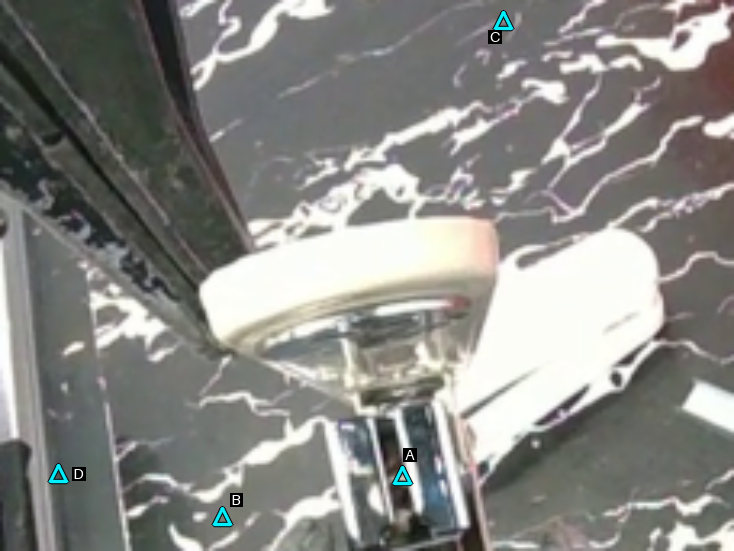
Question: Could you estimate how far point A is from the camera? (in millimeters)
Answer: 130mm

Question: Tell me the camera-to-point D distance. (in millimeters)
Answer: 459mm

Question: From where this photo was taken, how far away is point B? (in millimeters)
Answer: 410mm

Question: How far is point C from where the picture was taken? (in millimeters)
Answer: 513mm

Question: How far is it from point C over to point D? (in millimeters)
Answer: 286mm

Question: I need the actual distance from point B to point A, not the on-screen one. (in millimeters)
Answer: 294mm

